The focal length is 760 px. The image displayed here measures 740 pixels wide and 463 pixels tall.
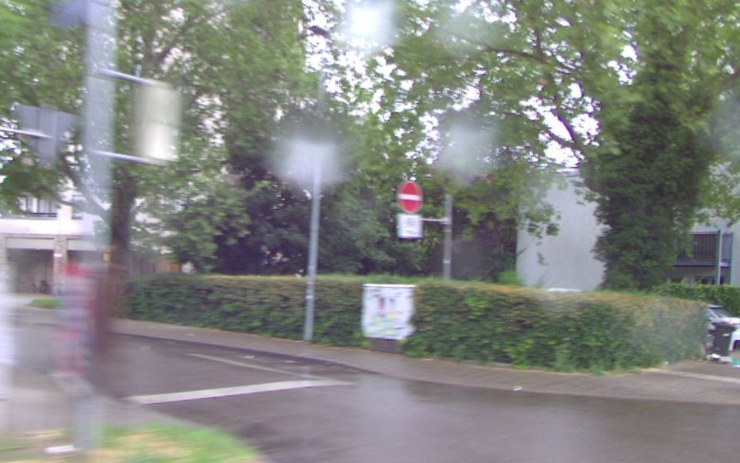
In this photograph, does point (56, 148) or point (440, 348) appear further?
point (440, 348)

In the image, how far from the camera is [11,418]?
22.0 ft

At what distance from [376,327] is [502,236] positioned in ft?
68.3

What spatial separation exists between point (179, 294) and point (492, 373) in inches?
432

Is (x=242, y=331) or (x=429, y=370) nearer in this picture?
(x=429, y=370)

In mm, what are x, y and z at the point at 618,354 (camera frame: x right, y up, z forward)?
(4763, -2358, 16114)

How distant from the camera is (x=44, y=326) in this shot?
1991cm

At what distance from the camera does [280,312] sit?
62.7ft

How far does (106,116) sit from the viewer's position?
18.0 feet

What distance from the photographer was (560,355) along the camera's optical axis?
15.9 metres

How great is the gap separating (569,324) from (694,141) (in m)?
6.92

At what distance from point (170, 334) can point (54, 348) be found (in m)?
4.48

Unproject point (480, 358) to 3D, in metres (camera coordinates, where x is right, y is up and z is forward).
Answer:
(2.10, -2.40, 15.40)

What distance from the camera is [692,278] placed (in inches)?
1241

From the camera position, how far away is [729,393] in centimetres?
1339

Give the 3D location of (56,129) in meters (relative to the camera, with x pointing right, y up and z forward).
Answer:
(-3.98, 1.28, 9.34)

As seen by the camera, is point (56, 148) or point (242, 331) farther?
point (242, 331)

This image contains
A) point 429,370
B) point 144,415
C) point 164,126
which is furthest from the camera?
point 429,370

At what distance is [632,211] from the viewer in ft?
66.8

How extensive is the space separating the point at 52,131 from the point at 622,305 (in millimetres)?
11343

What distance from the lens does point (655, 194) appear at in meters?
20.4

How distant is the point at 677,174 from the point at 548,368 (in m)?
7.27

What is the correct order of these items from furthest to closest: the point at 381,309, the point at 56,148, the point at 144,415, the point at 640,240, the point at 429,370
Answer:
the point at 640,240 > the point at 381,309 > the point at 429,370 > the point at 56,148 > the point at 144,415
